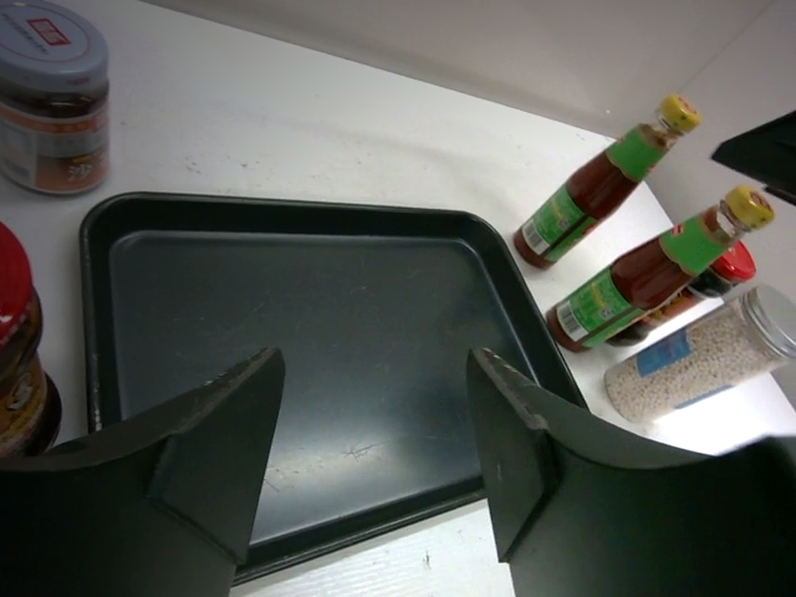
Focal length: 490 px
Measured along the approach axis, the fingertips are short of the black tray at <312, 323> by 5 inches.
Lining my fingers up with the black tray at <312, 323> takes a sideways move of 2 inches to the left.
